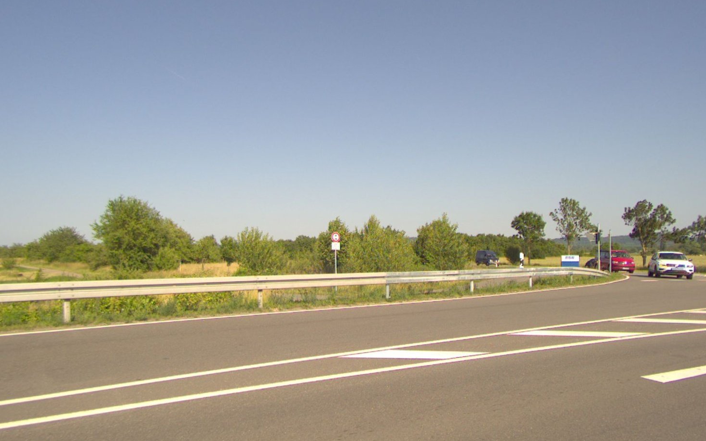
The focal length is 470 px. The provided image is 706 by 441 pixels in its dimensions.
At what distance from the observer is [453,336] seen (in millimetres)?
7689

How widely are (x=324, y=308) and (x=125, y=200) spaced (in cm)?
5494

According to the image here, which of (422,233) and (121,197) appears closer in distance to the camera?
(422,233)

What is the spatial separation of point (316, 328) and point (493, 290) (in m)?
9.30

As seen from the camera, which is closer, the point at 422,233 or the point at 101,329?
the point at 101,329

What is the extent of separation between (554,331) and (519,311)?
8.25 feet

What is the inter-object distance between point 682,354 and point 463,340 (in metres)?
2.92

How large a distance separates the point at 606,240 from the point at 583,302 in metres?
27.1

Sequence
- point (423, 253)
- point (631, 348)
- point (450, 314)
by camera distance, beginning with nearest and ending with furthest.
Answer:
point (631, 348) < point (450, 314) < point (423, 253)

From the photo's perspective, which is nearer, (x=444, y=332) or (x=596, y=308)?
(x=444, y=332)

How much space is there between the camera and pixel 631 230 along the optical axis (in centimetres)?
7388

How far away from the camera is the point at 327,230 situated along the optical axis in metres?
34.6

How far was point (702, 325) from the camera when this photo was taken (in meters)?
9.56

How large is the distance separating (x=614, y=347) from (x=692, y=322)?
4128 millimetres

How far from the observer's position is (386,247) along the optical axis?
117 ft

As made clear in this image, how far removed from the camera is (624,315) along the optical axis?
10.6 meters

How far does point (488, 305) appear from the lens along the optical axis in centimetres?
1202

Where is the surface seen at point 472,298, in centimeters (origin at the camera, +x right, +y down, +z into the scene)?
(334, 210, 1345)

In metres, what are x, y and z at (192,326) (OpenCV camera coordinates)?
(-2.80, 1.78, 8.06)

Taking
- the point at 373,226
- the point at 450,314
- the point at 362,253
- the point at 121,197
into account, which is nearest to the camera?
the point at 450,314

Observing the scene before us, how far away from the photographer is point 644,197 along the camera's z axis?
71.0m

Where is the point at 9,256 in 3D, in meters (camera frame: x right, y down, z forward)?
(-48.94, 4.94, 64.89)

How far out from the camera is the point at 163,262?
5821 centimetres
